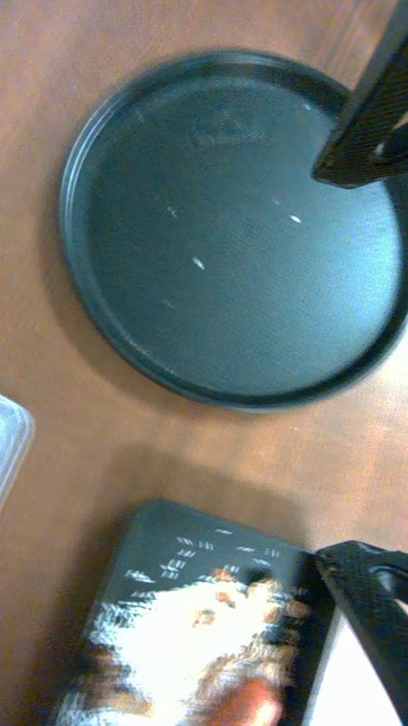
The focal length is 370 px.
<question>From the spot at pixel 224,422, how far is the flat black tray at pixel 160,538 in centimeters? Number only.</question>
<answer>11.7</answer>
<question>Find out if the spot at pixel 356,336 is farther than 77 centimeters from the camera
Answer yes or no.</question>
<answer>No.</answer>
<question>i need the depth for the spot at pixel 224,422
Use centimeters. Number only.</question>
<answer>34.8</answer>
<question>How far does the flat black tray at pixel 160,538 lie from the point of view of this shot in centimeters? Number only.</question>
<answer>32.5</answer>
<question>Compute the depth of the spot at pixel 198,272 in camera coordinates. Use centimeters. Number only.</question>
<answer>36.1</answer>
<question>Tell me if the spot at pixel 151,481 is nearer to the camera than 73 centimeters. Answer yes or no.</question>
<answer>Yes.</answer>
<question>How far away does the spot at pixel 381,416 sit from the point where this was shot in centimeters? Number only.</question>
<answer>36.5</answer>
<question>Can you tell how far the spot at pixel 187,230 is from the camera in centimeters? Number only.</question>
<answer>36.6</answer>
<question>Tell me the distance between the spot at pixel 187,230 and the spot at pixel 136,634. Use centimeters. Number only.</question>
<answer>36.8</answer>
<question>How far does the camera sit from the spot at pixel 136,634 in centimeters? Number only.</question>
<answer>31.0</answer>
